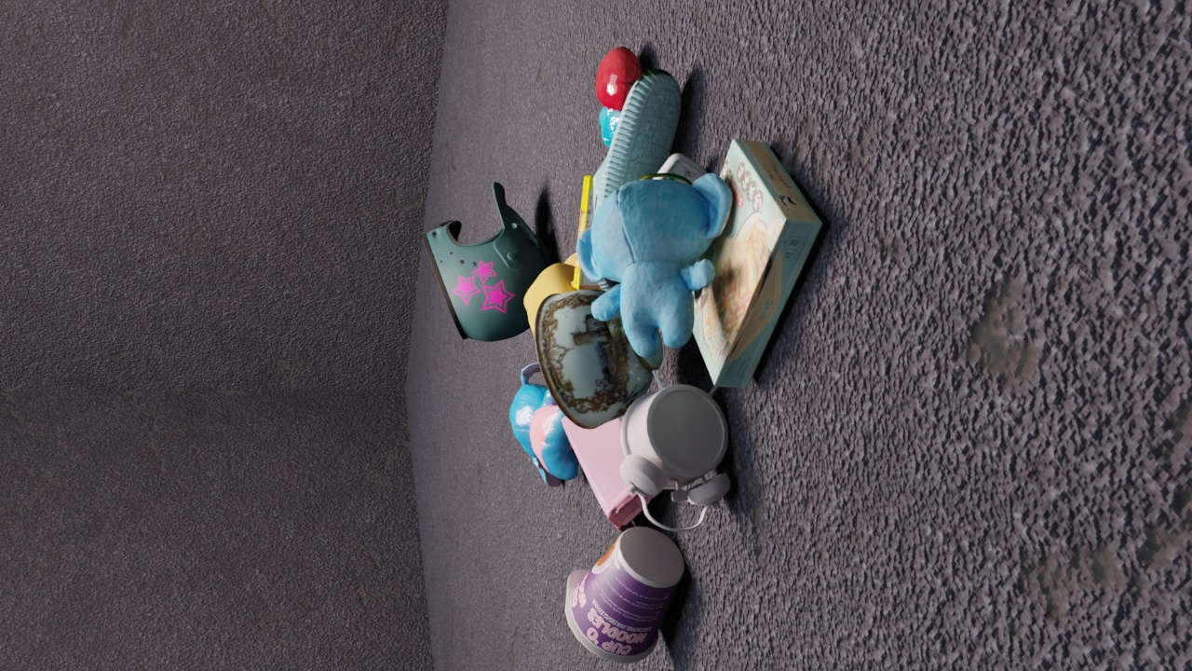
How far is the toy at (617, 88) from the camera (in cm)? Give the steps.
Endpoints: (637, 57), (601, 138)
True span ~ 11.8 cm
Span in pixels = sqrt((637 - 601)**2 + (138 - 57)**2) = 89 px
Focal length ~ 850 px
Distance from the camera = focal length * true span / span in pixels = 850 * 11.8 / 89 = 112.7 cm
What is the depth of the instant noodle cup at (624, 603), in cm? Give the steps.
Endpoints: (629, 528), (629, 663)
True span ~ 15.9 cm
Span in pixels = 663 - 528 = 135 px
Distance from the camera = focal length * true span / span in pixels = 850 * 15.9 / 135 = 100.1 cm
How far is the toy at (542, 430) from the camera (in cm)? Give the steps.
Endpoints: (522, 368), (574, 478)
True span ~ 19.7 cm
Span in pixels = sqrt((574 - 522)**2 + (478 - 368)**2) = 122 px
Distance from the camera = focal length * true span / span in pixels = 850 * 19.7 / 122 = 137.3 cm
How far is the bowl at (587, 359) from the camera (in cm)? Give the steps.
Endpoints: (550, 296), (621, 416)
True span ~ 15.2 cm
Span in pixels = sqrt((621 - 550)**2 + (416 - 296)**2) = 139 px
Distance from the camera = focal length * true span / span in pixels = 850 * 15.2 / 139 = 92.9 cm
